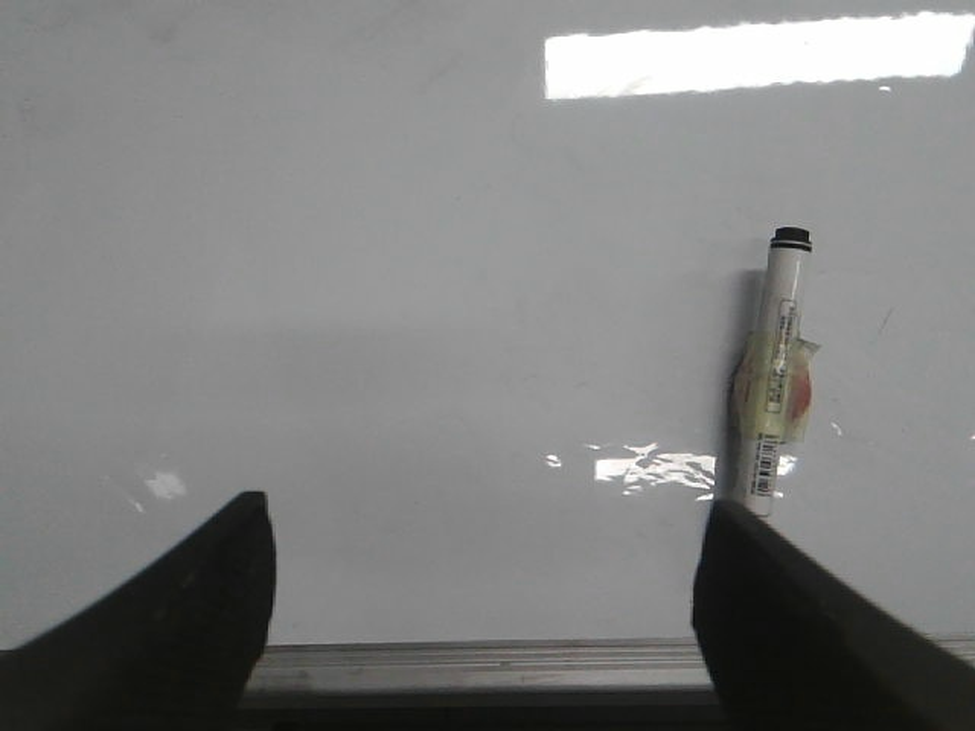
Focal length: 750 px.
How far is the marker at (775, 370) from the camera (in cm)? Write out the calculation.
Actual span ≈ 2.6 cm
Edge pixels: (740, 368), (808, 373)
Apparent span = √((808 - 740)² + (373 - 368)²) = 68 px
Distance from the camera = focal length · actual span / apparent span = 750 · 2.6 / 68 = 28.7 cm
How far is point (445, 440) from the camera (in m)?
0.314
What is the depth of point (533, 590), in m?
0.307
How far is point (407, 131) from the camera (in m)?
0.326
